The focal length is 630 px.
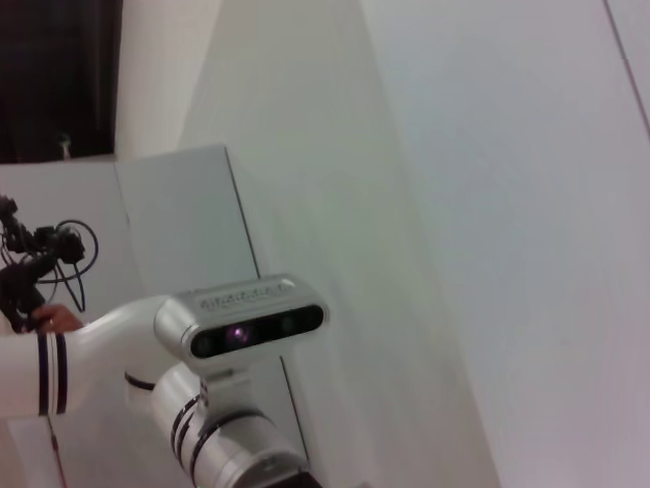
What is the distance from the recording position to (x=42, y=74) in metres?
3.606

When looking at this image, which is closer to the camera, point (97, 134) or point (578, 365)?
point (578, 365)

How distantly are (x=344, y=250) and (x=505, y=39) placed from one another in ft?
2.260

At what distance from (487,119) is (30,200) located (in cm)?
135.5

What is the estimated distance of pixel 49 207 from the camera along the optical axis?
5.477ft

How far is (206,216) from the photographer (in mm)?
1768

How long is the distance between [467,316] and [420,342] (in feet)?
0.944

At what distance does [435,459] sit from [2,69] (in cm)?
339.3

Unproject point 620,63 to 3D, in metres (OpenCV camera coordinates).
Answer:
(0.247, -0.151, 0.531)

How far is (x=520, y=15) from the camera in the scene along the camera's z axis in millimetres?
616

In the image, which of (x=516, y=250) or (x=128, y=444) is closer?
(x=516, y=250)

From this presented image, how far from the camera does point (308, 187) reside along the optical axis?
4.493ft

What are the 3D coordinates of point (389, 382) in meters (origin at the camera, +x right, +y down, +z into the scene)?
(0.125, 0.268, 1.219)

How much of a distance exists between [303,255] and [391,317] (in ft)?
1.220

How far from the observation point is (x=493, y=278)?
74.5cm

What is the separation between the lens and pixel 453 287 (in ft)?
2.681

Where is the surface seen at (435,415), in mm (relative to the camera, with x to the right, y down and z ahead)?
(191, 297, 1091)

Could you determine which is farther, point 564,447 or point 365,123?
point 365,123

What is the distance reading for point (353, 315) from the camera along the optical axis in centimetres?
130.4

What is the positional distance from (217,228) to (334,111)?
27.21 inches

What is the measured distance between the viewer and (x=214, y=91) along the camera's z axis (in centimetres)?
181.9

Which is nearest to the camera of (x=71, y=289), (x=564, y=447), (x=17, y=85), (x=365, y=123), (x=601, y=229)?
(x=601, y=229)

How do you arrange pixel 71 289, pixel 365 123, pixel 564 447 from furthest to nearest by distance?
1. pixel 71 289
2. pixel 365 123
3. pixel 564 447
